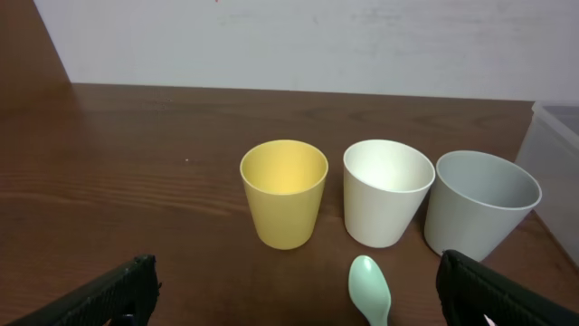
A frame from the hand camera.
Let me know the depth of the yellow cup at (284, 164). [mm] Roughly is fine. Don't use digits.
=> two hundred ninety-three millimetres
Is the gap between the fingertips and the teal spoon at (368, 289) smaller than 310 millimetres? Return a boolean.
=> true
